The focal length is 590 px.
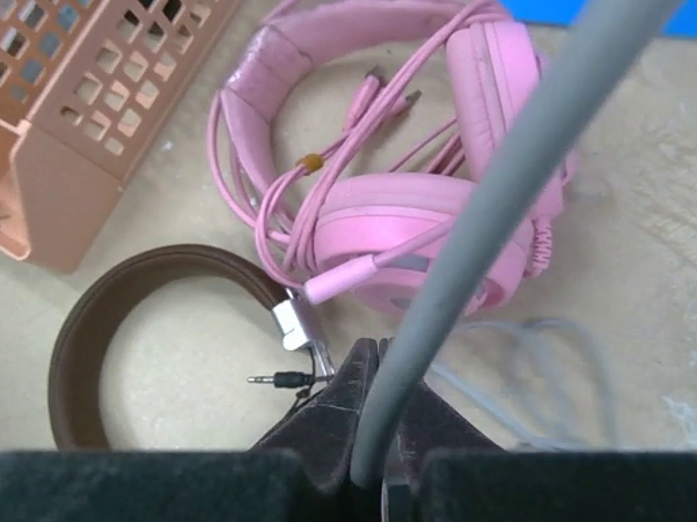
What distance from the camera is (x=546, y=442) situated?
307 millimetres

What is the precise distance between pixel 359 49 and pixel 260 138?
0.082 metres

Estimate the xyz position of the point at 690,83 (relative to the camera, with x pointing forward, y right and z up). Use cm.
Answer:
(33.7, 20.2, 10.5)

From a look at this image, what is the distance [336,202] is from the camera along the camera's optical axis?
0.265 metres

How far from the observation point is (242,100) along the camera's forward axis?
1.122 feet

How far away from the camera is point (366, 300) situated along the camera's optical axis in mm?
286

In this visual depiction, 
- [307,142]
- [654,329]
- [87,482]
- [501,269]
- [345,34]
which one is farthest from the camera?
[307,142]

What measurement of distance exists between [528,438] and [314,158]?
191 millimetres

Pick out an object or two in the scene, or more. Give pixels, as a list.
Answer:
- cable (504, 184)

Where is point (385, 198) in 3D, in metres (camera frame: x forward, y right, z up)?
(0.250, 0.016, 0.026)

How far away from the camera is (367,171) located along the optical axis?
36.2 centimetres

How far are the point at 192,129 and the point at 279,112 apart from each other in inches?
2.29

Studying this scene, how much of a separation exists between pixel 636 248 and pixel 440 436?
11.15 inches

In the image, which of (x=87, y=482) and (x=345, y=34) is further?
(x=345, y=34)

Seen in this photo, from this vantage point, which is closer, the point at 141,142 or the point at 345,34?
the point at 345,34

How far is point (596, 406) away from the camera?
30.7 cm

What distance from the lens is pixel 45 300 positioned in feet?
1.251

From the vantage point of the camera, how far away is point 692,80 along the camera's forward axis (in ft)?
1.105
